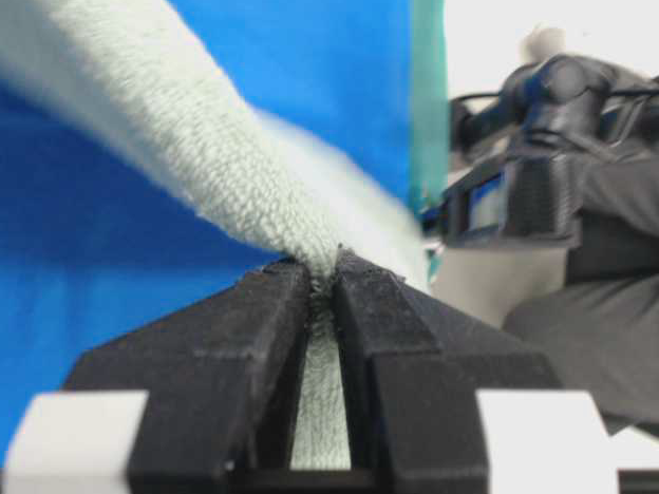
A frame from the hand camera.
Please tell me the depth of the point at x=360, y=12 as seen from the camera.

It's 0.460 metres away.

What distance separates the point at x=238, y=58 from the camera?

About 0.449 metres from the camera.

Tell me the distance between the camera and the point at x=382, y=26.

Close to 0.462 metres.

Now find how far the point at x=360, y=12 is from the point at x=467, y=121.

Around 0.105 metres.

Depth reading at the point at x=114, y=200?

It's roughly 0.416 metres from the lens.

Depth to the point at x=416, y=210, please.

About 0.459 metres from the camera.

What's the camera's distance to the point at x=64, y=245?

0.412 metres.

